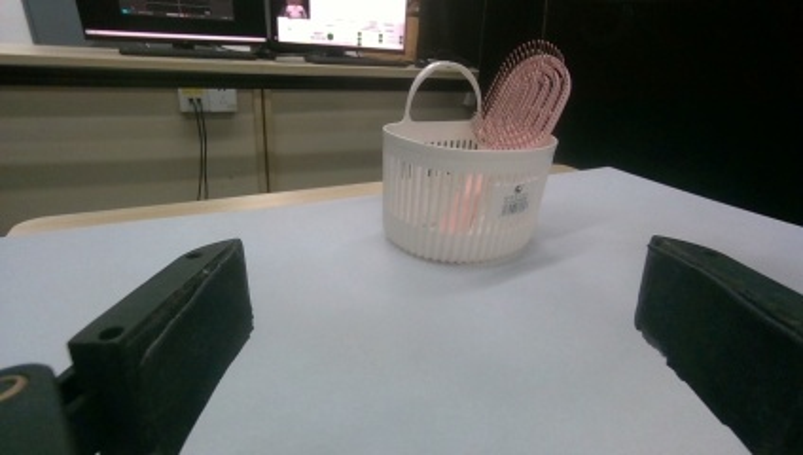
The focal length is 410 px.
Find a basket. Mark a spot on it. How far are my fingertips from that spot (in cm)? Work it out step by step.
Where the fingertips would meet: at (437, 254), depth ≈ 11.4 cm
Basket: at (464, 190), depth ≈ 31.7 cm
Ahead = object depth - fingertip depth = 31.7 - 11.4 = 20.3 cm
Right of the fingertips ≈ 3.9 cm
Down from the fingertips ≈ -3.6 cm
Straight-line distance = √(ahead² + right² + down²) = √(20.3² + 3.9² + (-3.6)²) = 21.0 cm
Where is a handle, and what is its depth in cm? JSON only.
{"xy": [442, 65], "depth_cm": 37.2}
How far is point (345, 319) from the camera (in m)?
0.27
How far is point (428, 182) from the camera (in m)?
0.32
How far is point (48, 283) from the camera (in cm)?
28.4
